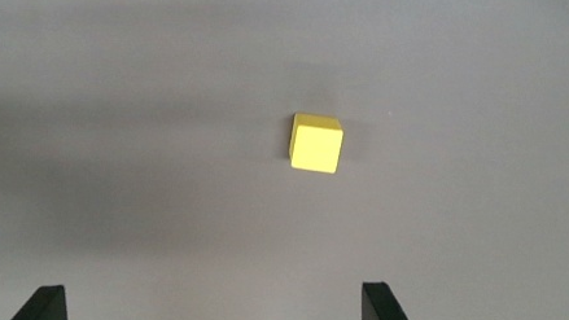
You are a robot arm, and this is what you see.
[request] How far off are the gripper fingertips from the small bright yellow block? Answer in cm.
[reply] About 39.0 cm from the small bright yellow block.
